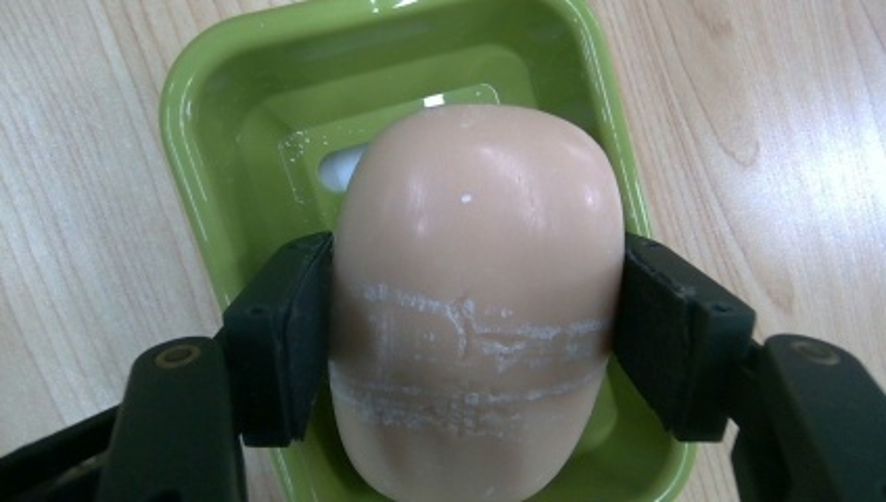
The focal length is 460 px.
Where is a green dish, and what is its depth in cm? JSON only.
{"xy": [293, 80], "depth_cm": 10.1}
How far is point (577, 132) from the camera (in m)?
0.091
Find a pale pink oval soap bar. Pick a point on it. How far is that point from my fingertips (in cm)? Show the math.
Where the fingertips would meet: at (478, 277), depth ≈ 11.2 cm
Pale pink oval soap bar: at (481, 233), depth ≈ 7.4 cm
Ahead = object depth − fingertip depth = 7.4 − 11.2 = -3.8 cm
Right of the fingertips ≈ -0.2 cm
Down from the fingertips ≈ -0.9 cm
Straight-line distance = √(ahead² + right² + down²) = √((-3.8)² + (-0.2)² + (-0.9)²) = 3.9 cm
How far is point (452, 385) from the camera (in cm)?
7.9
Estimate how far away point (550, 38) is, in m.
0.101
